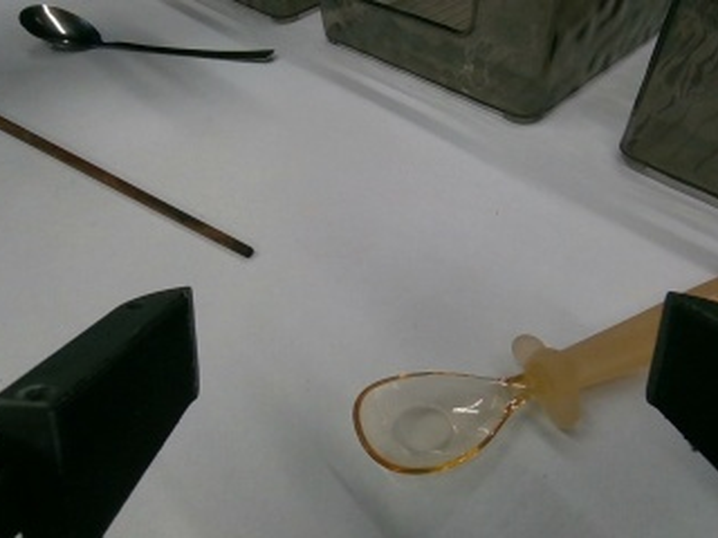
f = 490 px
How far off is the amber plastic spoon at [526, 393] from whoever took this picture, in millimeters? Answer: roughly 130 millimeters
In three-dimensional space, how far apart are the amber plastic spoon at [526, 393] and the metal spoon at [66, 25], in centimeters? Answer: roughly 35.5 centimeters
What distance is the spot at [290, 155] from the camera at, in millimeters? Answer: roughly 221 millimeters
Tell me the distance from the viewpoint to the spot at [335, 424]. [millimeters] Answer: roughly 136 millimeters
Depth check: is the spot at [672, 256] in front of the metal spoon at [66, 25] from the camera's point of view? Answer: yes
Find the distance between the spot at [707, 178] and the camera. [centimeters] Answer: roughly 17.0 centimeters
